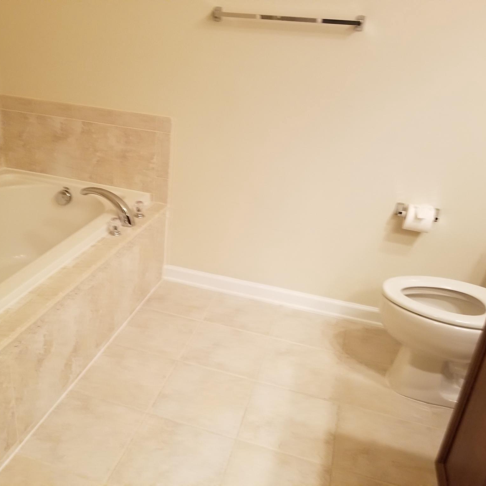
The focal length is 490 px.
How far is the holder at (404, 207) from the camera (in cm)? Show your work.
Edges: (394, 208), (439, 215)
True size ≈ 19.9 cm
Apparent size = sqrt((439 - 394)^2 + (215 - 208)^2) = 46 px
Distance = focal length * true size / apparent size = 490 * 19.9 / 46 = 212.0 cm
